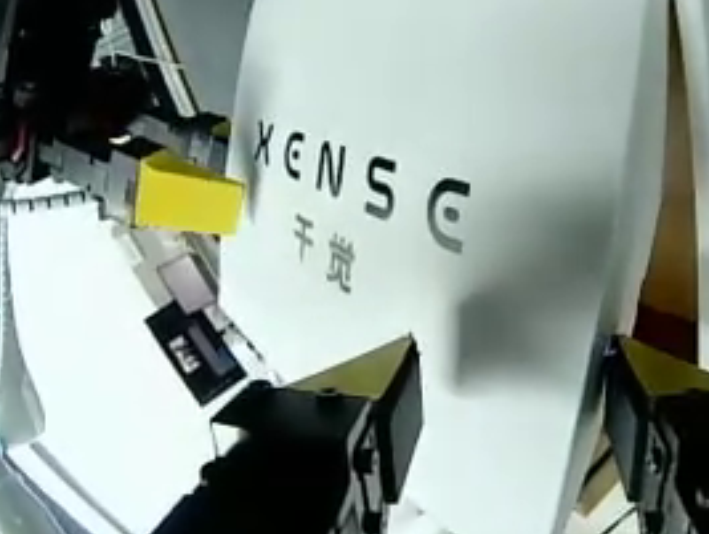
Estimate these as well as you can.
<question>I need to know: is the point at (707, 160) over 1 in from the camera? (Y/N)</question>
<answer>Y</answer>
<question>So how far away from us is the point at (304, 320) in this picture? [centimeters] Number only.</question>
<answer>19.0</answer>
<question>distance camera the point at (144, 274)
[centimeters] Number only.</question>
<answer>327.5</answer>
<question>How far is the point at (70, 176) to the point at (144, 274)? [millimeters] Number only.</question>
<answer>3292</answer>
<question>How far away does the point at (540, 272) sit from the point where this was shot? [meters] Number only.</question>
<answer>0.104</answer>
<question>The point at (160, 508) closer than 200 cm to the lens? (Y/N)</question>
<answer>N</answer>
